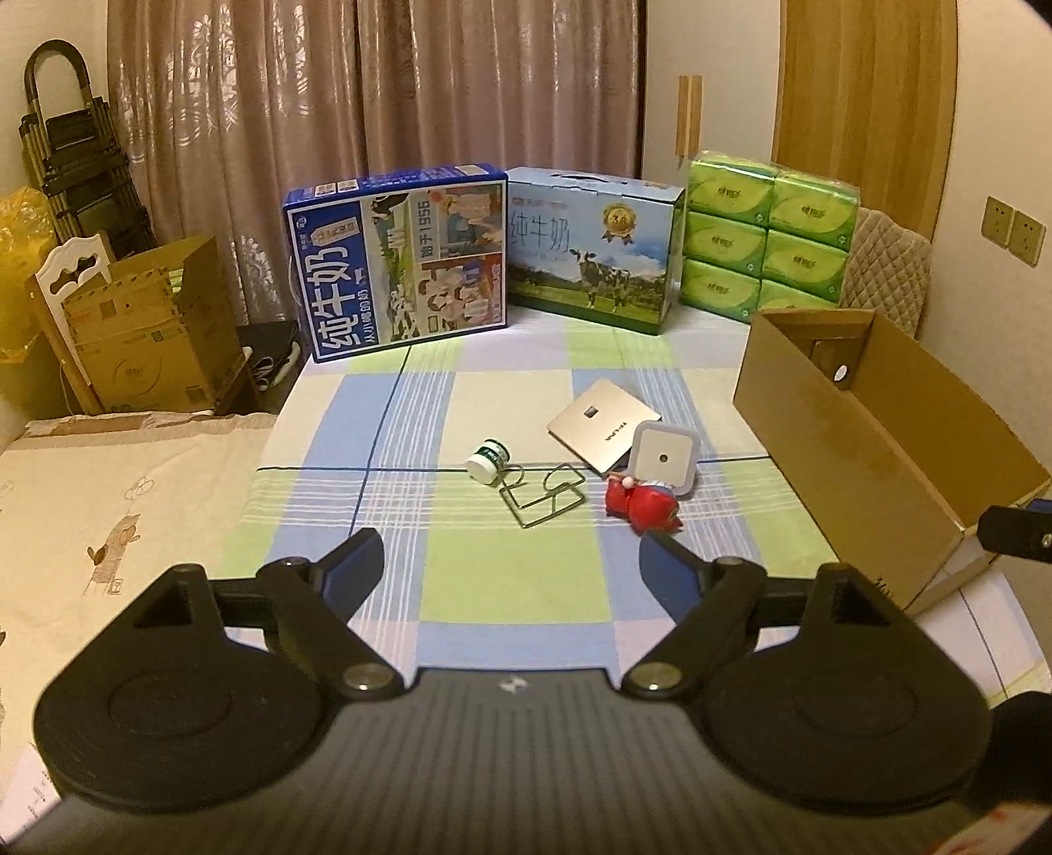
I need the actual distance from the red toy at (648,506) to the green tissue pack at (721,241), not the on-screen one. A rough figure will do. Answer in a sentence.
Answer: The red toy at (648,506) and the green tissue pack at (721,241) sit about 480 millimetres from each other.
For my lab report, what is the width of the red toy at (648,506)? A rough figure will do. Answer in a sentence.
Answer: From the image, the width of the red toy at (648,506) is estimated at 43 millimetres.
In this picture, how far from the camera is the green tissue pack at (721,241)? A rough figure will do. Answer in a sentence.
Answer: From the lens, the green tissue pack at (721,241) is about 663 millimetres away.
